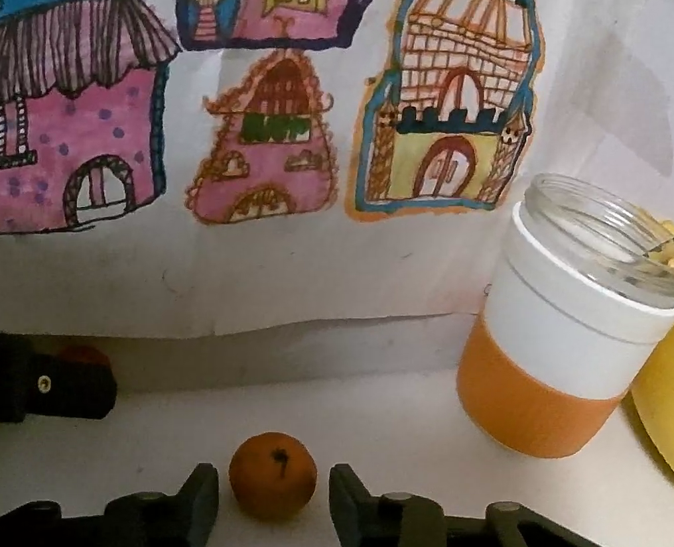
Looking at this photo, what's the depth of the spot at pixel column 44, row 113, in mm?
121 millimetres
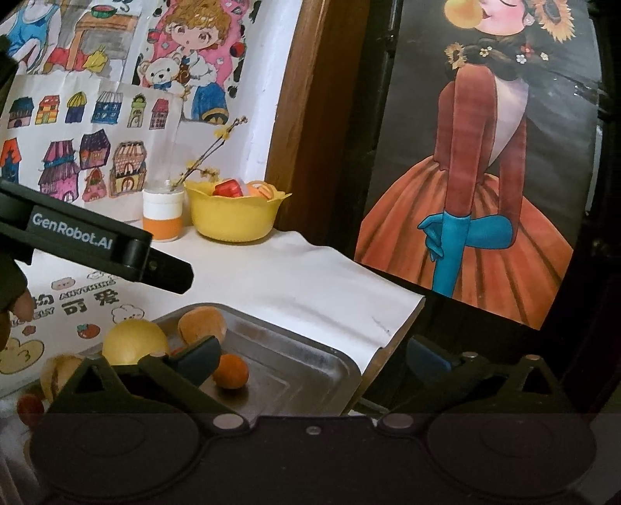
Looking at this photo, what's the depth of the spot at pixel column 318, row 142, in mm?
663 millimetres
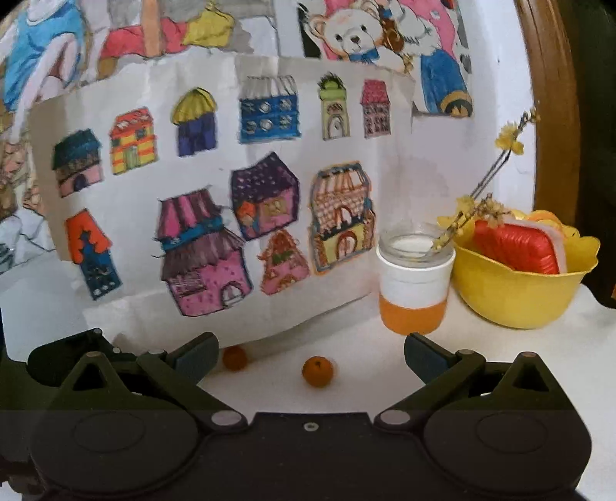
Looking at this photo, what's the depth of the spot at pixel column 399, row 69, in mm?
250 millimetres
